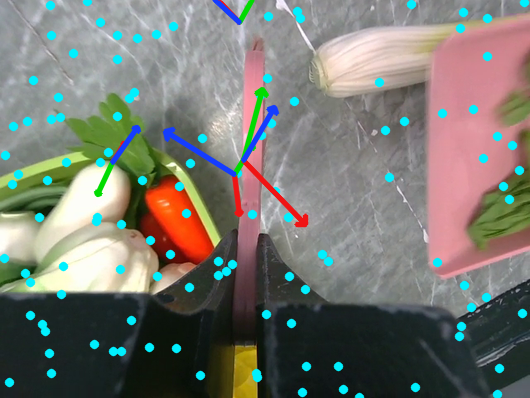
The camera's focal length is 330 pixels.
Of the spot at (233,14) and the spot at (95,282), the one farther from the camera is the spot at (233,14).
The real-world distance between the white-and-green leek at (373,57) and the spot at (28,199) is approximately 36.2 centimeters.
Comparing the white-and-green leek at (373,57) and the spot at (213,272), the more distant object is the white-and-green leek at (373,57).
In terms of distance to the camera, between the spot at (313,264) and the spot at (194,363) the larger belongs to the spot at (313,264).
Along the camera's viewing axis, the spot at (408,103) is 33.9 centimeters out.
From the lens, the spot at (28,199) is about 32.2 centimeters away.
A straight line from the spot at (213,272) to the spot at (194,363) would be 3.8 centimeters long.
